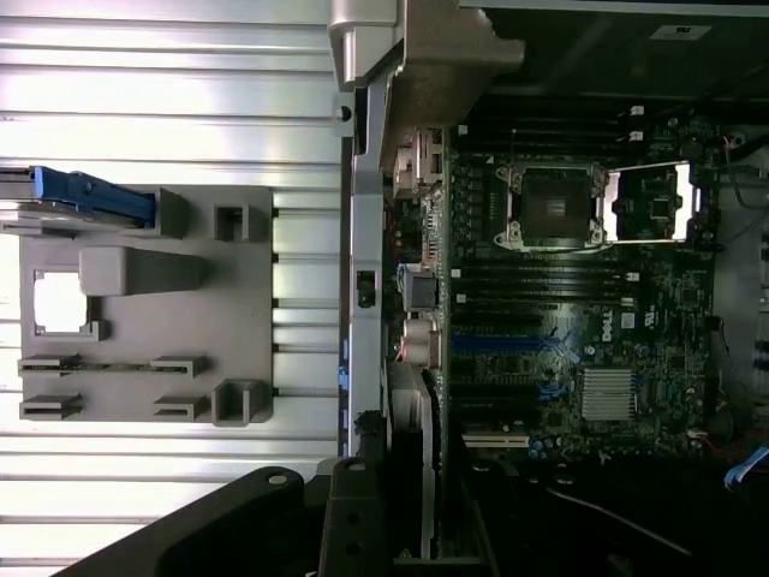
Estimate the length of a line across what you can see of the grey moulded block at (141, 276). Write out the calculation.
Physical size ~ 2.7 cm
Edge pixels: (141, 250), (141, 293)
Size in pixels = 293 - 250 = 43 px
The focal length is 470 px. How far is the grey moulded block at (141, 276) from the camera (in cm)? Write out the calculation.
Distance = focal length * physical size / size in pixels = 470 * 2.7 / 43 = 29.5 cm
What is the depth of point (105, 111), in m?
0.408
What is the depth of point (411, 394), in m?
0.132
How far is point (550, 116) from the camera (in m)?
0.393
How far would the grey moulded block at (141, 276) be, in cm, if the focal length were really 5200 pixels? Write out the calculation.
Distance = focal length * physical size / size in pixels = 5200 * 2.7 / 43 = 326.5 cm
